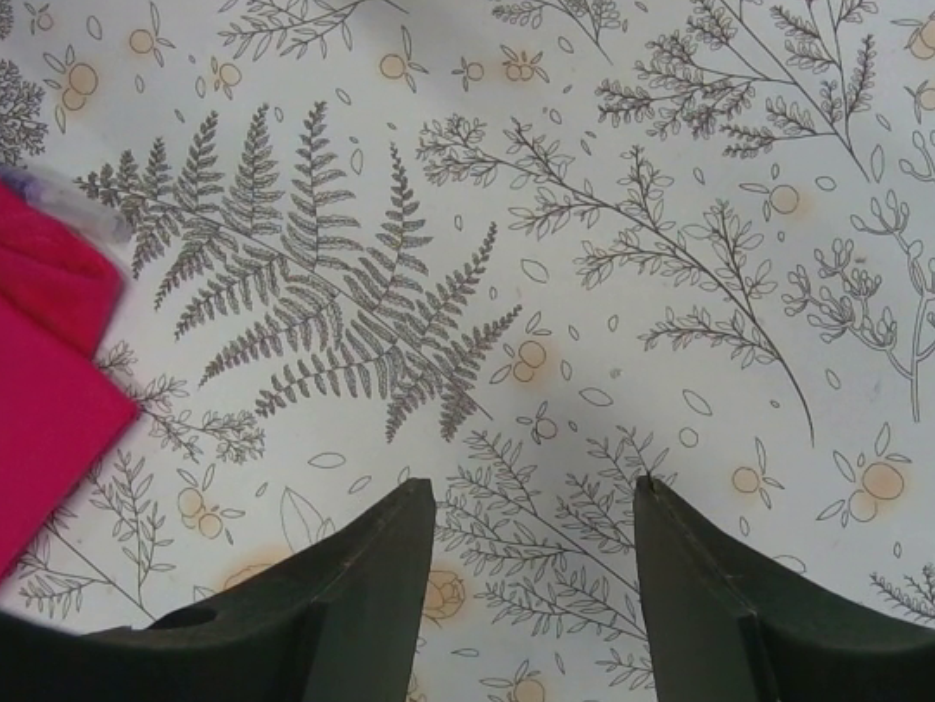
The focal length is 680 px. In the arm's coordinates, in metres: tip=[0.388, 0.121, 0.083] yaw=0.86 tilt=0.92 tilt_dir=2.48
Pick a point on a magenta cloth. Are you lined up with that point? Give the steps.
Magenta cloth: at (56, 412)
Where the gripper would land if lowered vertically: (547, 476)
Gap right in the image ≈ -0.159 m
Gap up in the image ≈ 0.020 m
Image right, in the arm's axes = (cos(yaw), sin(yaw)) = (cos(0.86), sin(0.86)) = (0.652, 0.758)
Image up, in the arm's axes = (-sin(yaw), cos(yaw)) = (-0.758, 0.652)
Move = gap right × image right + gap up × image up = -0.159 × (0.652, 0.758) + 0.020 × (-0.758, 0.652) = (-0.119, -0.107) m
Target = tip + move = (0.388, 0.121) + (-0.119, -0.107) = (0.269, 0.014) m
Distance to move = √((-0.119)² + (-0.107)²) = 0.160 m
Lined up (within 0.02 m)? 0.160 ≥ 0.02, so no
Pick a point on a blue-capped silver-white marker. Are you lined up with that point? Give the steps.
Blue-capped silver-white marker: at (56, 199)
Where the gripper would land if lowered vertically: (547, 476)
Gap right in the image ≈ -0.170 m
Gap up in the image ≈ 0.094 m
Image right, in the arm's axes = (cos(yaw), sin(yaw)) = (cos(0.86), sin(0.86)) = (0.652, 0.758)
Image up, in the arm's axes = (-sin(yaw), cos(yaw)) = (-0.758, 0.652)
Move = gap right × image right + gap up × image up = -0.170 × (0.652, 0.758) + 0.094 × (-0.758, 0.652) = (-0.182, -0.068) m
Target = tip + move = (0.388, 0.121) + (-0.182, -0.068) = (0.206, 0.053) m
Distance to move = √((-0.182)² + (-0.068)²) = 0.194 m
Lined up (within 0.02 m)? 0.194 ≥ 0.02, so no
